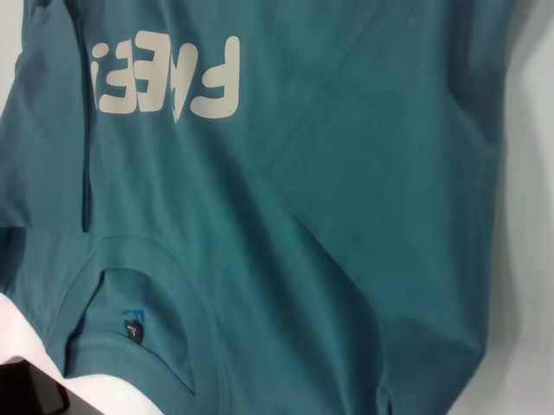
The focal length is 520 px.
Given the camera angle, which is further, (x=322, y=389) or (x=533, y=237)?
(x=322, y=389)

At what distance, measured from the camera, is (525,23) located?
203 millimetres

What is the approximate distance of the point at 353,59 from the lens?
0.248 m

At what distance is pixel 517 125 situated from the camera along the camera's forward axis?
203mm

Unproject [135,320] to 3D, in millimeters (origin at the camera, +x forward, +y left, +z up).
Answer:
(346, 96, -73)

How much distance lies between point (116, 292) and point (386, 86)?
0.233 metres

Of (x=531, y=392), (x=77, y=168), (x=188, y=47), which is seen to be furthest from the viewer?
(x=77, y=168)

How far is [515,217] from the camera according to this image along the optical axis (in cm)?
20.2

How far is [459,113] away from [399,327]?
0.300ft

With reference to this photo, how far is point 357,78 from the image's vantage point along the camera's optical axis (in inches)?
9.67

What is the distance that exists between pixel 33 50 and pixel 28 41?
13mm

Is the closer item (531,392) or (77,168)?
(531,392)

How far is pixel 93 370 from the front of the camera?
376 millimetres

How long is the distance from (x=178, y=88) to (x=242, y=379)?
179mm

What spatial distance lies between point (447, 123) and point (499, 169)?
0.027 meters

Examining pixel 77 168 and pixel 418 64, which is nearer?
pixel 418 64

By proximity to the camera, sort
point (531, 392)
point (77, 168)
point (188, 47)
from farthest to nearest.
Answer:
point (77, 168) > point (188, 47) > point (531, 392)

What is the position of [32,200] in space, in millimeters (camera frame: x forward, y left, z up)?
(444, 209, 8)

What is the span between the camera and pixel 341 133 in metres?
0.250

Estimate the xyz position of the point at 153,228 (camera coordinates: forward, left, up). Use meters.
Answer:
(0.340, 0.083, -0.012)

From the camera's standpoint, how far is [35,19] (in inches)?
18.38

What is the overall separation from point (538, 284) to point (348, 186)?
90 mm

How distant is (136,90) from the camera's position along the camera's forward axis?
360mm
